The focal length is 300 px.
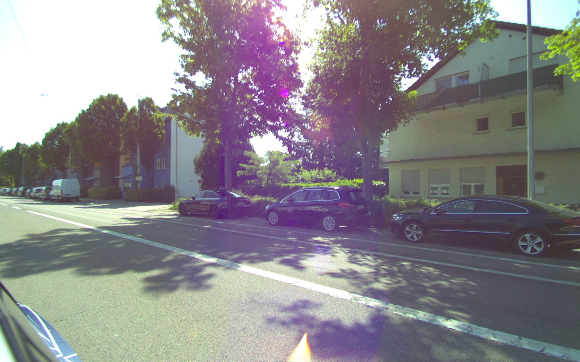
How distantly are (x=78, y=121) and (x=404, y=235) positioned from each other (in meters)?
42.5

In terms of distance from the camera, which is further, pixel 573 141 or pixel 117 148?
pixel 117 148

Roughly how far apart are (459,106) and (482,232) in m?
11.0

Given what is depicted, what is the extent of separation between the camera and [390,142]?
20674 millimetres

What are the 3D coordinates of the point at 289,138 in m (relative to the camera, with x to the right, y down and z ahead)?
(0.53, -5.08, 38.40)

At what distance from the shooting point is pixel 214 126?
19272mm

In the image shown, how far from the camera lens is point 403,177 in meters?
20.1

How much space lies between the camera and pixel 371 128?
42.1 ft

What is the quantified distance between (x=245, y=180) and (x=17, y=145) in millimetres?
74143

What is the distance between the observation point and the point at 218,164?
25.0 meters

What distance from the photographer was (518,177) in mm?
15250

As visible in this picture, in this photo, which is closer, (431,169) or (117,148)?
(431,169)

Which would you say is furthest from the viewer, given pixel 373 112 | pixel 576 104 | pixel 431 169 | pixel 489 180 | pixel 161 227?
pixel 431 169

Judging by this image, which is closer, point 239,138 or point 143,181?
point 239,138

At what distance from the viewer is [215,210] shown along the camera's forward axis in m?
15.2

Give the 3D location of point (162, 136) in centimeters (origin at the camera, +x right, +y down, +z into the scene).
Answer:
(-1333, -462, 3263)

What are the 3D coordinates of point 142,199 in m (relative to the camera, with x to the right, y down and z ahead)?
(-15.00, 2.02, 31.70)

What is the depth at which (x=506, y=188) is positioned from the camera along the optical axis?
15.6 meters

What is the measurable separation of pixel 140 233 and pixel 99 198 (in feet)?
113

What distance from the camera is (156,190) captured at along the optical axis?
32814 millimetres

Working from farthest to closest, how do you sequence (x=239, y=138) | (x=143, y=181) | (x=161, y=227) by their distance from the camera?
(x=143, y=181) > (x=239, y=138) > (x=161, y=227)

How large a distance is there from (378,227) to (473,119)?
1013 cm

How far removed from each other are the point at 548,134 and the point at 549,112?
1006mm
